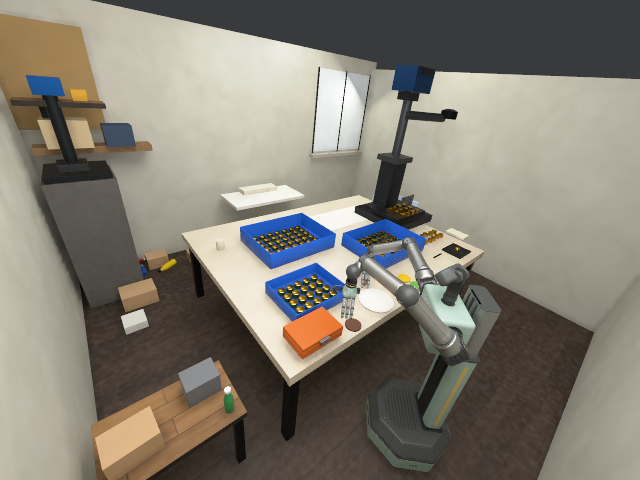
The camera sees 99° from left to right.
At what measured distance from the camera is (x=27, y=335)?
44.79 inches

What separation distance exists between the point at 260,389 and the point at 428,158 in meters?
3.720

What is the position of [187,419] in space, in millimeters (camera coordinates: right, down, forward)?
(-698, 945, 1441)

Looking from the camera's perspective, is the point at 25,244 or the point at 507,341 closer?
the point at 25,244

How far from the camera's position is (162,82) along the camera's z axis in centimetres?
279.9

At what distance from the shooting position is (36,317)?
4.302 ft

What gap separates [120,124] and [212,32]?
4.547ft

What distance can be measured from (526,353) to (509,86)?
9.607 feet

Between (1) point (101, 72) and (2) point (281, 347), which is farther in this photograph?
(1) point (101, 72)

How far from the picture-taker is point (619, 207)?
106.78 inches

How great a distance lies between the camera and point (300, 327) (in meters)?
1.596

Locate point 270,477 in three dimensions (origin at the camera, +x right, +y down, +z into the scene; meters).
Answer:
(-0.303, 1.456, 1.677)

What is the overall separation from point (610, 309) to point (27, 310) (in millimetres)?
4779

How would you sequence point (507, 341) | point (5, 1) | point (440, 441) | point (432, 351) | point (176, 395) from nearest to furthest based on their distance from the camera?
point (432, 351), point (176, 395), point (440, 441), point (5, 1), point (507, 341)

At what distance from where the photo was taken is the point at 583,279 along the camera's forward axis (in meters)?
3.058

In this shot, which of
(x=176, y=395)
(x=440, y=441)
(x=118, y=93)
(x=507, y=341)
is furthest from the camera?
(x=507, y=341)

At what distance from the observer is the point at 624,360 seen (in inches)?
66.77

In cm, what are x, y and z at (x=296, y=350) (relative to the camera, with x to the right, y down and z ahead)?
(-13.1, 61.7, 152.7)

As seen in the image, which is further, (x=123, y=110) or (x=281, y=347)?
(x=123, y=110)

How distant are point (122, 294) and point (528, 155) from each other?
4.623 metres

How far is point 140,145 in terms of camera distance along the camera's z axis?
263.7 cm

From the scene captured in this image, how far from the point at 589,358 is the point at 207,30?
4.947 m

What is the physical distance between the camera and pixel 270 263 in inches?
87.82
